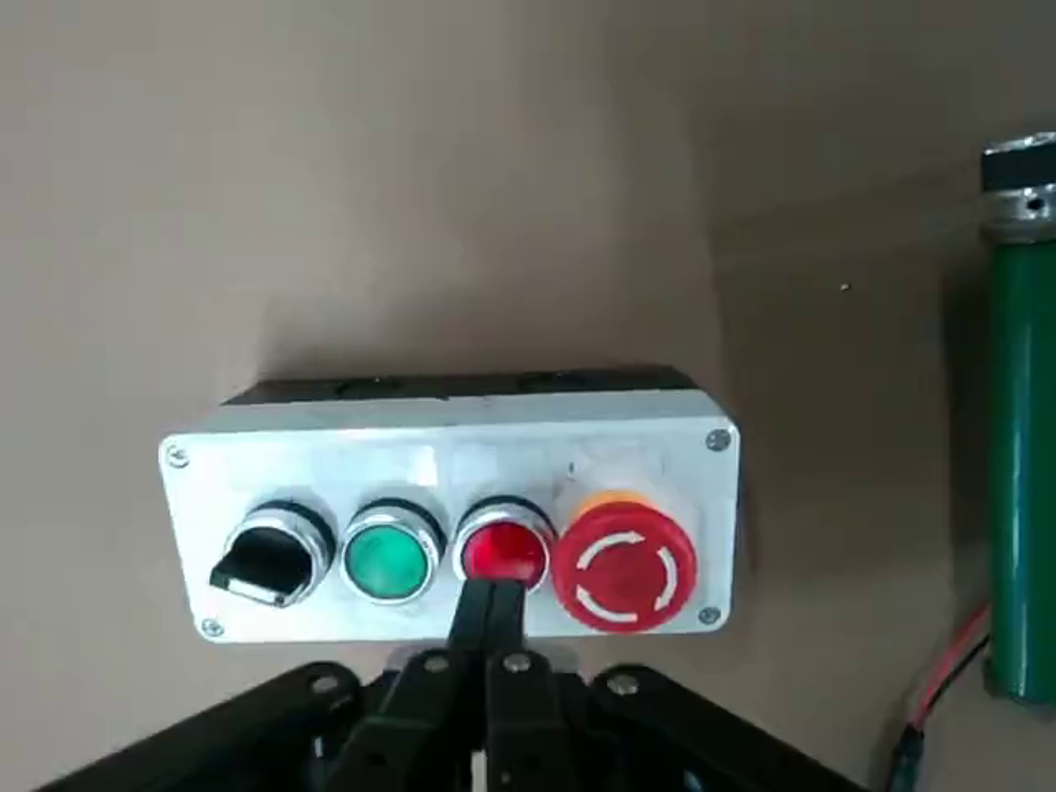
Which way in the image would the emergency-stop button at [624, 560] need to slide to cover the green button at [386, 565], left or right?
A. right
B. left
B.
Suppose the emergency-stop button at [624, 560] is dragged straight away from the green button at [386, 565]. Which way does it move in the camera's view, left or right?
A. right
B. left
A.
